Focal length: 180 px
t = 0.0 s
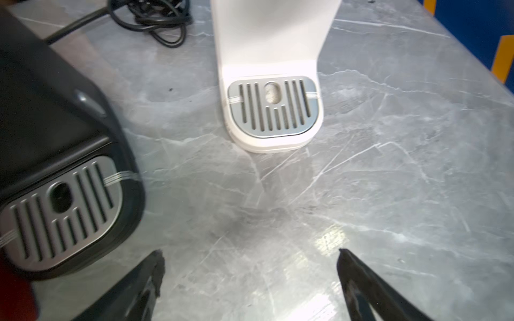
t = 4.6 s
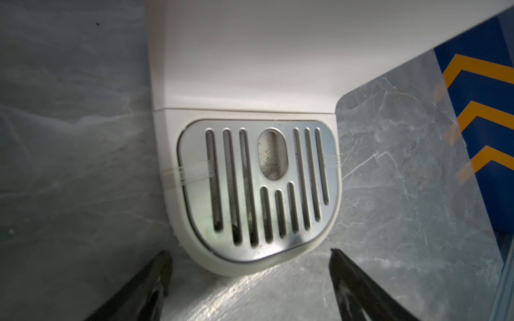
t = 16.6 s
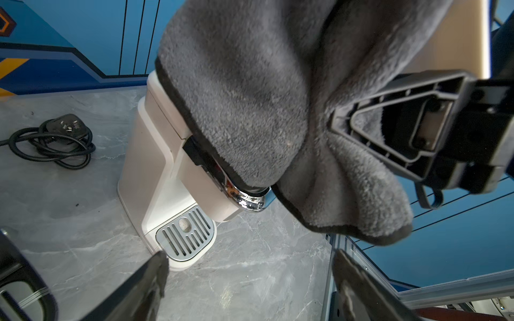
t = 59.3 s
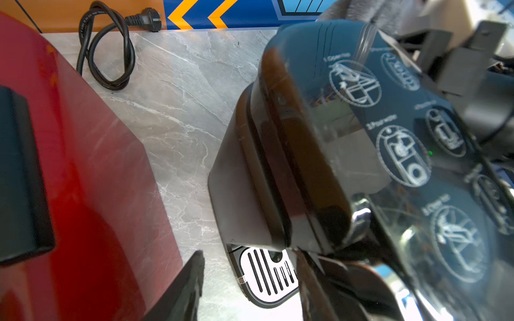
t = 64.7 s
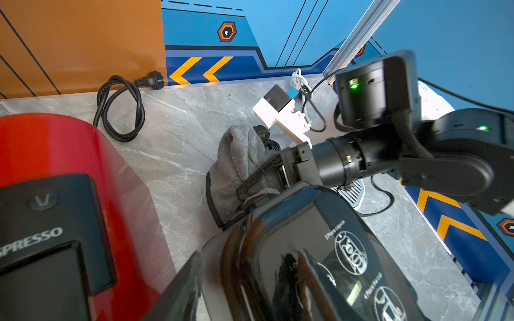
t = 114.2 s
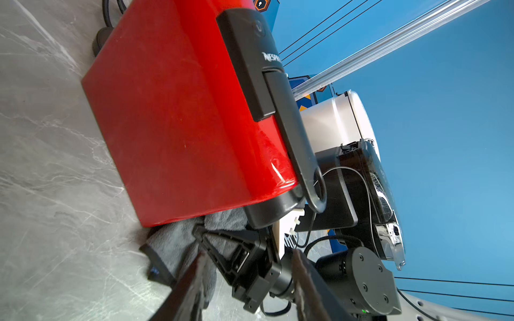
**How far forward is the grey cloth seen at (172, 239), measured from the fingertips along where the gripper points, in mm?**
92 millimetres.

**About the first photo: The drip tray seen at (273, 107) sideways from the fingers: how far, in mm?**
For the drip tray seen at (273, 107): 25 millimetres to the right.

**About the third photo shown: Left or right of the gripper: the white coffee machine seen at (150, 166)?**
Pretty sure it's left.

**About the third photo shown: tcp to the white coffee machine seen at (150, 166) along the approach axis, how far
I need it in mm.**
Something like 137 millimetres.

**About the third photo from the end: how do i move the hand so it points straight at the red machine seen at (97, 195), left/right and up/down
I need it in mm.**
Slide 97 millimetres to the left and 17 millimetres up.

